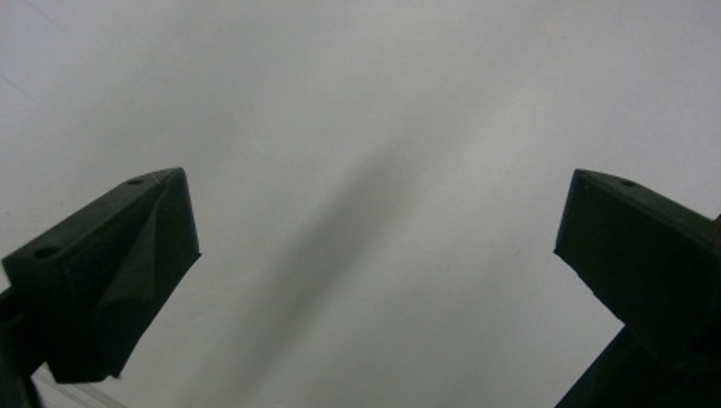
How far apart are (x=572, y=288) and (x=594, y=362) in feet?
0.13

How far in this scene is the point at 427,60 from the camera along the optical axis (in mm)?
160

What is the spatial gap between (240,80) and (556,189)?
0.15m

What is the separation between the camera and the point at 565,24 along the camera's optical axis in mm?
164

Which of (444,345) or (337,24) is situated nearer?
(337,24)

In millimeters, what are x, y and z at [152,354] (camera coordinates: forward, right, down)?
(162, -92, 67)

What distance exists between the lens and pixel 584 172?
3.35 inches

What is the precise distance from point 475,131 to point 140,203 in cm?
13.8

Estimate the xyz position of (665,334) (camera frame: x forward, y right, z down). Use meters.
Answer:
(0.066, 0.055, 0.024)

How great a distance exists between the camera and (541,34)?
164 millimetres

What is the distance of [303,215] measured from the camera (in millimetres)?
162

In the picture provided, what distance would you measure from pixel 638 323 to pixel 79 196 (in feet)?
0.63

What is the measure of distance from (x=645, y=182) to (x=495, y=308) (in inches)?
3.72

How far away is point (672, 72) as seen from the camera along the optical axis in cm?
17.1

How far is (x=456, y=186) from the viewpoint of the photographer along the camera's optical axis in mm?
168

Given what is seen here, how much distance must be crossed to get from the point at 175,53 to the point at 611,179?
15.8 centimetres

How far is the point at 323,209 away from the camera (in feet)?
0.54

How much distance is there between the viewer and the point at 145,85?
0.15 m

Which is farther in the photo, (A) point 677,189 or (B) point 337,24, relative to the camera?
(A) point 677,189

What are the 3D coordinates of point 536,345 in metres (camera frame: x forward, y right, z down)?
(0.181, 0.088, 0.071)
